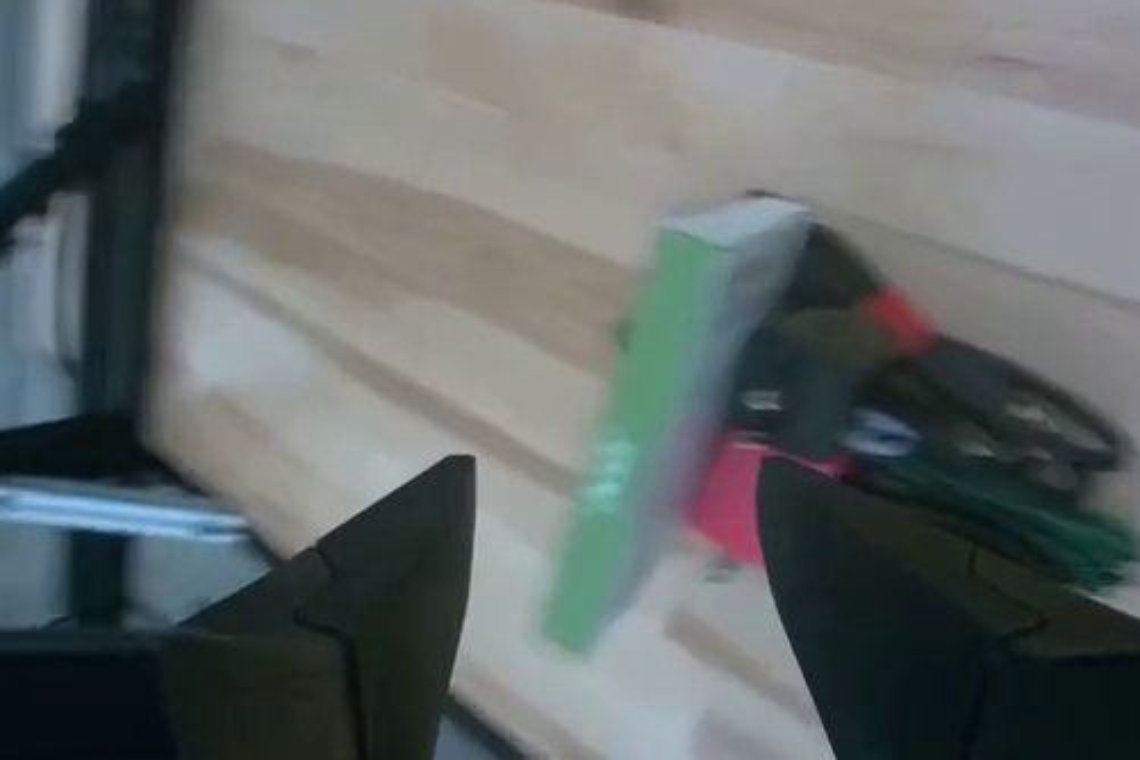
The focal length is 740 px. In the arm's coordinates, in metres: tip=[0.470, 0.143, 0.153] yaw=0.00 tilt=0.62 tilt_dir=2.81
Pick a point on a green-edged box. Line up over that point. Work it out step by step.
Green-edged box: at (672, 433)
Going straight down, the gripper lands at: (804, 374)
Gap right in the picture ≈ -0.019 m
Gap up in the picture ≈ -0.010 m
Picture right, in the arm's axes = (cos(yaw), sin(yaw)) = (cos(0.00), sin(0.00)) = (1.000, 0.000)
Picture up, in the arm's axes = (-sin(yaw), cos(yaw)) = (0.000, 1.000)
Move = gap right * picture right + gap up * picture up = -0.019 * (1.000, 0.000) + (-0.010) * (0.000, 1.000) = (-0.019, -0.010) m
Target = tip + move = (0.470, 0.143) + (-0.019, -0.010) = (0.451, 0.133) m
Distance to move = sqrt((-0.019)^2 + (-0.010)^2) = 0.021 m
Already lined up (within 0.02 m)? 0.021 >= 0.02, so no
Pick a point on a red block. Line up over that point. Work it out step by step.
Red block: at (736, 492)
Going straight down, the gripper lands at: (804, 374)
Gap right in the picture ≈ -0.020 m
Gap up in the picture ≈ -0.039 m
Picture right, in the arm's axes = (cos(yaw), sin(yaw)) = (cos(0.00), sin(0.00)) = (1.000, 0.000)
Picture up, in the arm's axes = (-sin(yaw), cos(yaw)) = (0.000, 1.000)
Move = gap right * picture right + gap up * picture up = -0.020 * (1.000, 0.000) + (-0.039) * (0.000, 1.000) = (-0.020, -0.039) m
Target = tip + move = (0.470, 0.143) + (-0.020, -0.039) = (0.450, 0.104) m
Distance to move = sqrt((-0.020)^2 + (-0.039)^2) = 0.044 m
Already lined up (within 0.02 m)? 0.044 >= 0.02, so no
